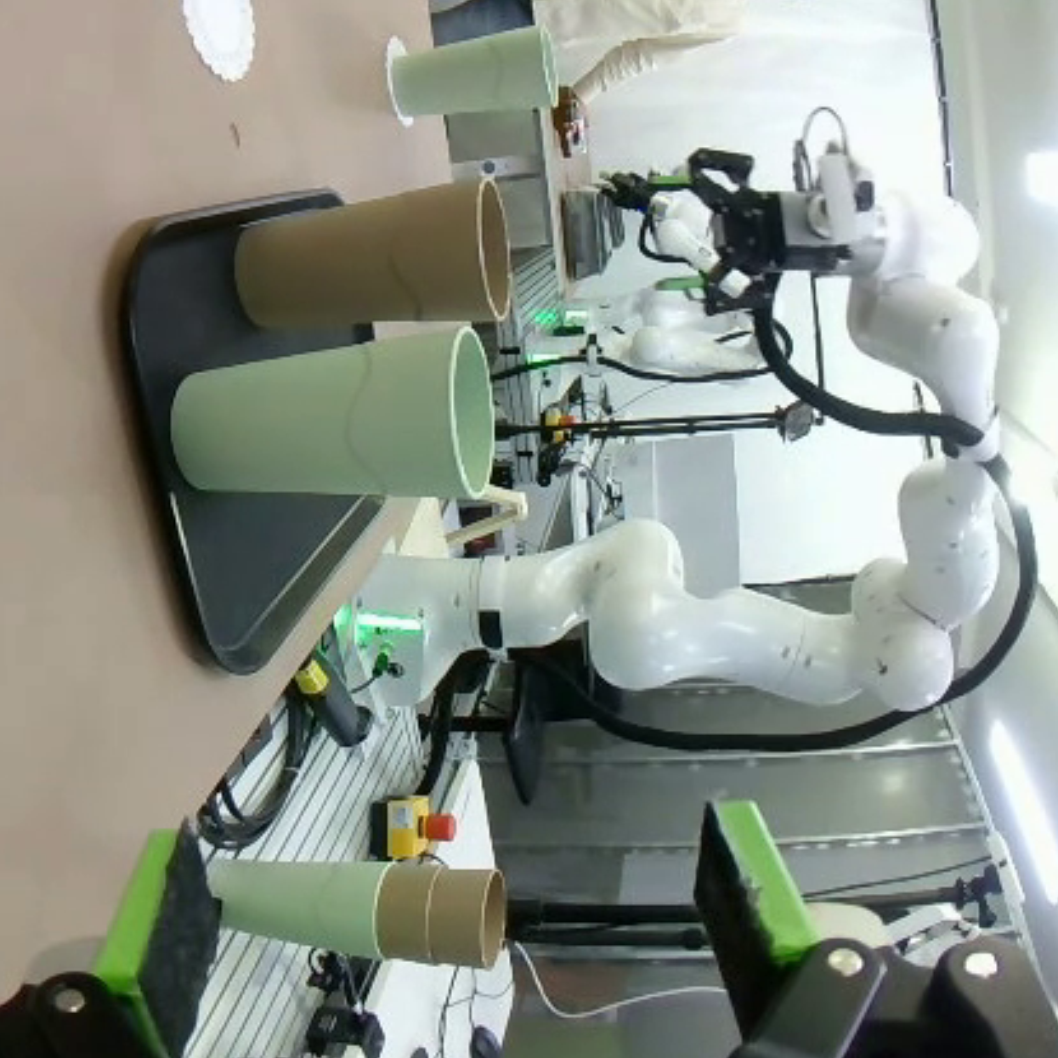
How far into the scene is the mint cup at <391, 414>, counting from the camera? -> 416 mm
Jaw opening for the mint cup at <391, 414>? -> 69 mm
Tell me the actual length of the mint cup at <391, 414>. -> 169 mm
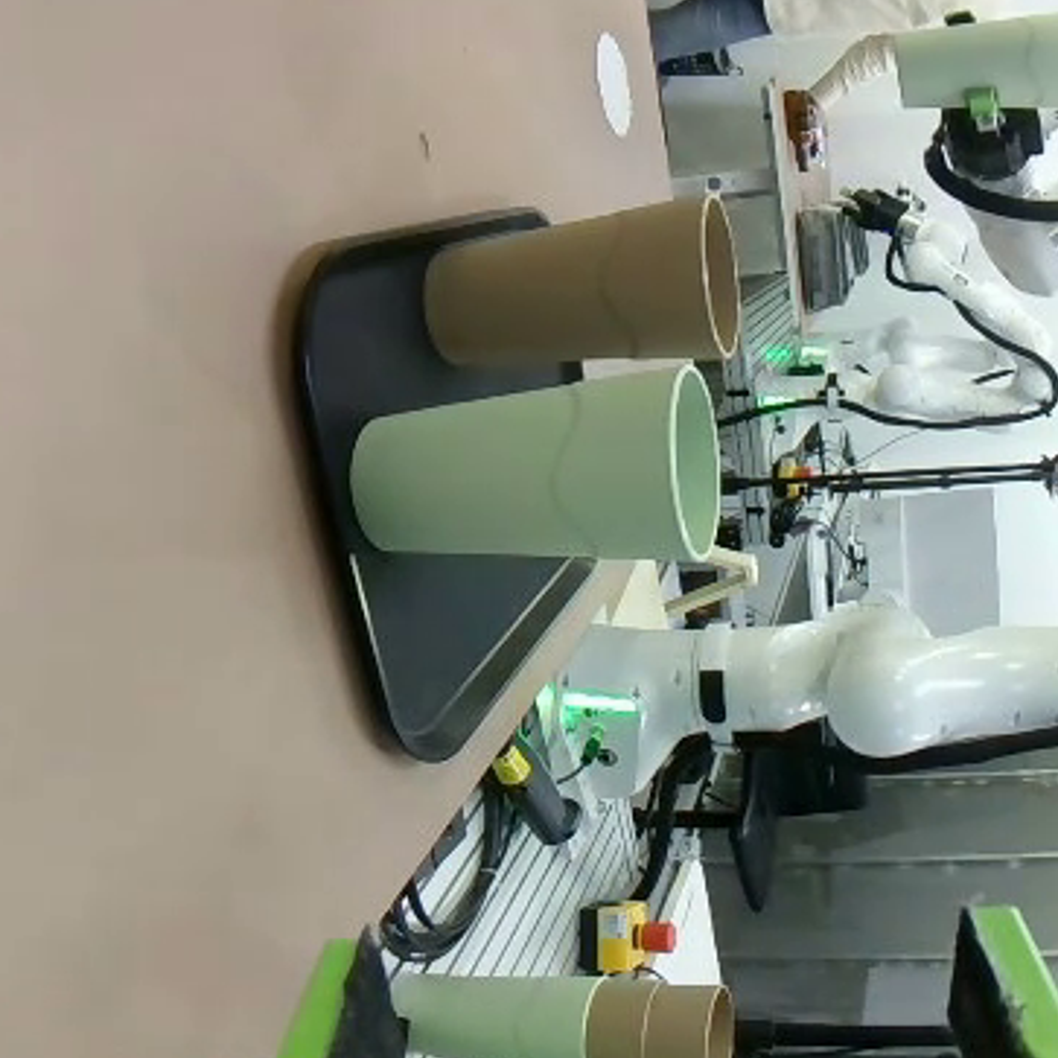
How far into the scene is the black tray at <447, 625>, counting from the camera? -> 596 mm
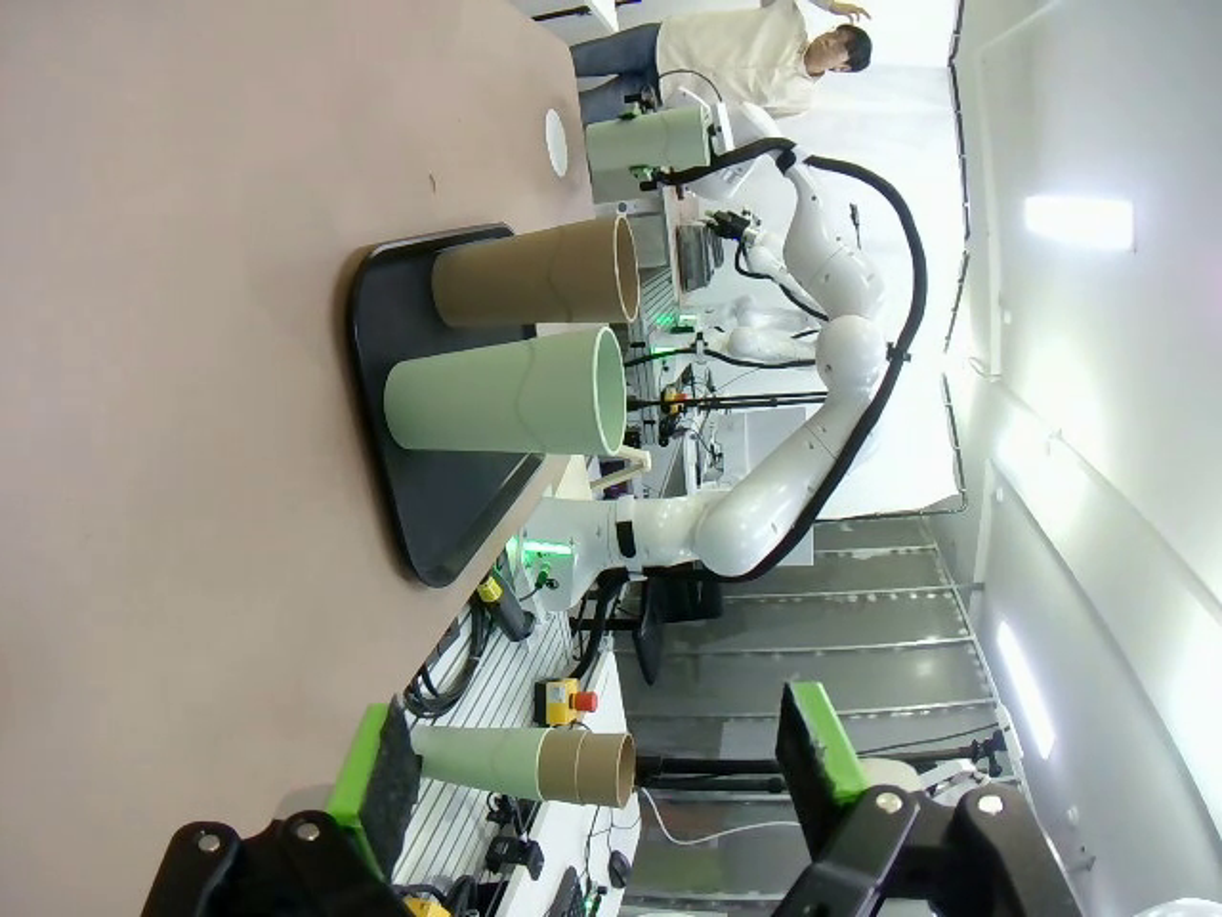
How far into the scene is the black tray at <447, 497>, counting from the camera? -> 597 mm
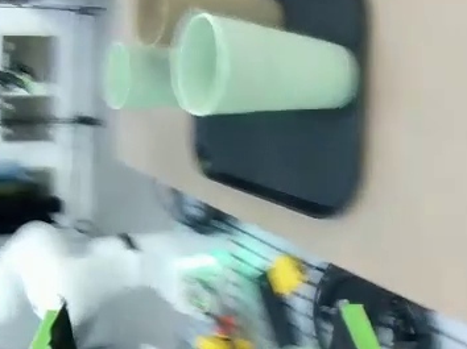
How far into the scene is the tray at <294, 160>, counting from the camera? -> 535 mm
